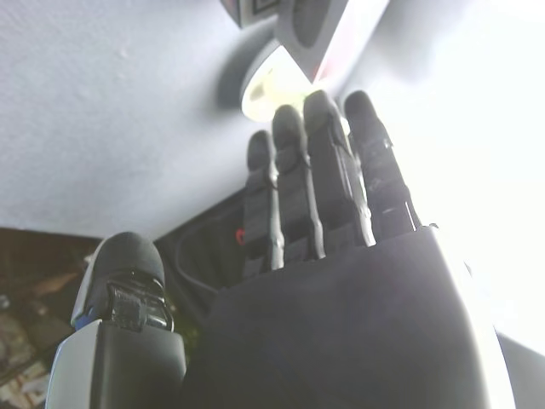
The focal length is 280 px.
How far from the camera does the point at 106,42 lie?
8.38 inches

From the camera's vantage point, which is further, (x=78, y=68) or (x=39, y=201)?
(x=39, y=201)

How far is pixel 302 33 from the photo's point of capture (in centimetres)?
22.9

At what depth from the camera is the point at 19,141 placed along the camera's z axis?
0.236m

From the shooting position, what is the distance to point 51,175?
0.986 ft

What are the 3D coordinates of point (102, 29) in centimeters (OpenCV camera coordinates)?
(-13.9, -13.9, 20.2)

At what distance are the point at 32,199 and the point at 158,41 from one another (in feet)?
0.767

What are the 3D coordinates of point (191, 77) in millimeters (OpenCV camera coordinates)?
(-112, -157, 314)

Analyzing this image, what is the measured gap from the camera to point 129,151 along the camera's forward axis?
0.354 metres

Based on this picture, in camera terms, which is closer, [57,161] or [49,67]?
[49,67]

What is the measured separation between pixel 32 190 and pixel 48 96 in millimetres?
137

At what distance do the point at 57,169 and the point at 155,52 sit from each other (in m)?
0.169

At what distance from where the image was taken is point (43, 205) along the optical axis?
0.336 metres

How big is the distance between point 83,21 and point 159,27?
61 millimetres

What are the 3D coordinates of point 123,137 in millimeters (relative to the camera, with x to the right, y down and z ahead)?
(-196, -93, 325)

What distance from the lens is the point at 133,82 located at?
26.5cm

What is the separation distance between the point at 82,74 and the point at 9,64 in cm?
4.9

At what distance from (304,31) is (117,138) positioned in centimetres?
23.7

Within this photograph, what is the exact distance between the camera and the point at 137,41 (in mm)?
231

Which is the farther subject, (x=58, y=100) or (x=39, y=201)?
(x=39, y=201)

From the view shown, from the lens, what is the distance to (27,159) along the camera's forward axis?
0.853ft
